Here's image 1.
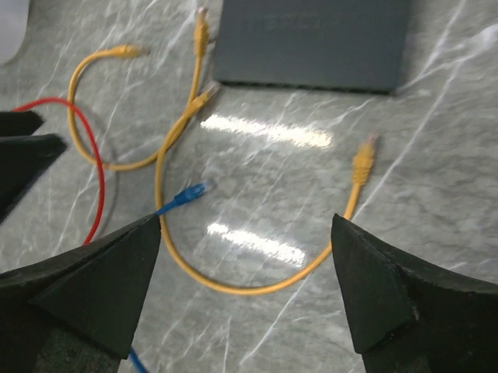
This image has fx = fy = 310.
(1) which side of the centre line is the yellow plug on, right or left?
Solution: right
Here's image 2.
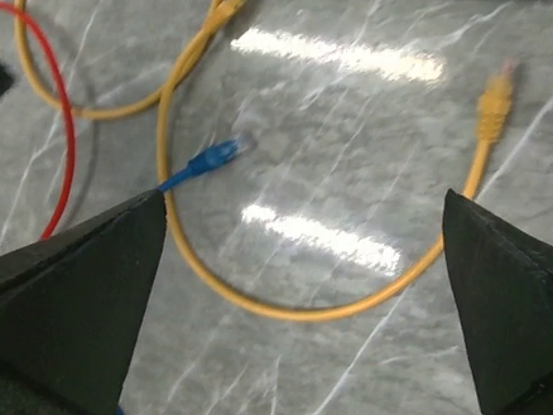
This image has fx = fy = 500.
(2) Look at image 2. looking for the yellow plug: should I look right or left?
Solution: right
